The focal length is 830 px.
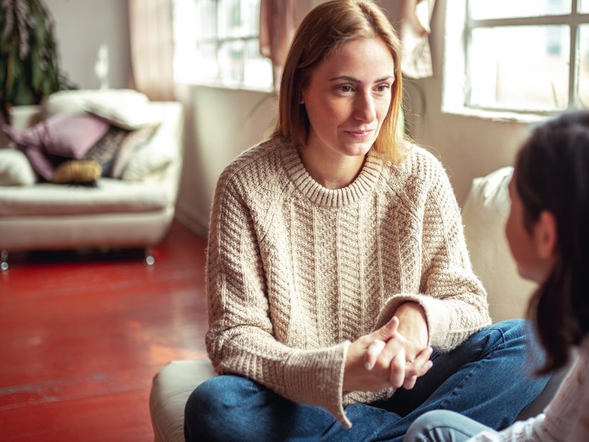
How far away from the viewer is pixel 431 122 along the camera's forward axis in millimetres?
2686

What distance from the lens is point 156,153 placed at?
4.58 m

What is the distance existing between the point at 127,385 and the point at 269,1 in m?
1.76

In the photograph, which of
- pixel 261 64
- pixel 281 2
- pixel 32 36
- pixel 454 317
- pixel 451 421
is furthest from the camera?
pixel 32 36

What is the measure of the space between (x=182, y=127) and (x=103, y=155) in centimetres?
59

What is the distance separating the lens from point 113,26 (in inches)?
255

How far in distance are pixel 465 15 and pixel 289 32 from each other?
3.61 ft

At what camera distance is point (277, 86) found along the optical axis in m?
3.57

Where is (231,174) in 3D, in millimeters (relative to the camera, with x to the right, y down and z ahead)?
(-128, -94, 1699)

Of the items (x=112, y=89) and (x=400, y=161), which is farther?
(x=112, y=89)

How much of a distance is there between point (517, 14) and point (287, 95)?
1.03 metres

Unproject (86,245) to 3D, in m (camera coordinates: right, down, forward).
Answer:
(-1.10, 0.13, 4.46)

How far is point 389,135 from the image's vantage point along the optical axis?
1750 millimetres

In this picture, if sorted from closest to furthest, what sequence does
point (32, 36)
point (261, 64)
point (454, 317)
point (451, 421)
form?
point (451, 421)
point (454, 317)
point (261, 64)
point (32, 36)

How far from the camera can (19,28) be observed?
6144 millimetres

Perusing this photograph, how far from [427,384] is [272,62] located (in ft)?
7.34

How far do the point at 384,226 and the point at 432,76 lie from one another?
105cm

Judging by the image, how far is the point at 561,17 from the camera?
2.24 metres

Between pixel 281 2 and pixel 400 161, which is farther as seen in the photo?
pixel 281 2

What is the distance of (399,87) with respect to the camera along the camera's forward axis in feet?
5.71

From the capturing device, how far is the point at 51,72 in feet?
18.9

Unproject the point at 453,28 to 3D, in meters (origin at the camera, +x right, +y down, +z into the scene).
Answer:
(0.50, -0.60, 2.57)
